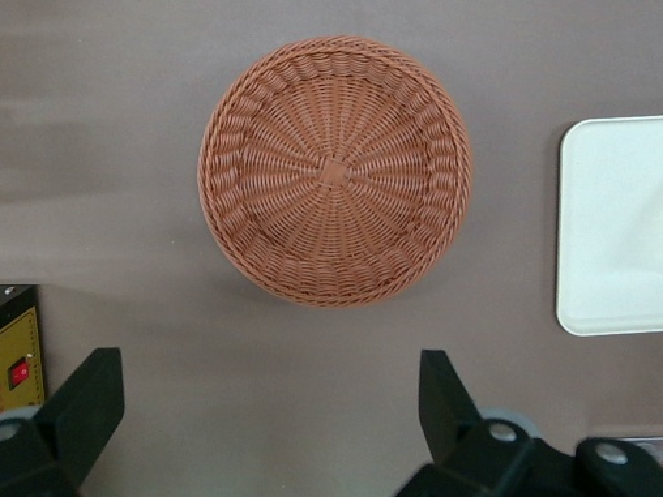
- What's the sideways correction so the jaws line up with the round reddish-brown basket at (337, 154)?
- Right by 43 mm
- What is the depth gap between the gripper fingertips and the round reddish-brown basket, along the approach direction only?
- Approx. 428 mm
- Up or down, and how much, to bring the fingers in line with the round reddish-brown basket in the wrist camera picture?
- Up by 28 mm
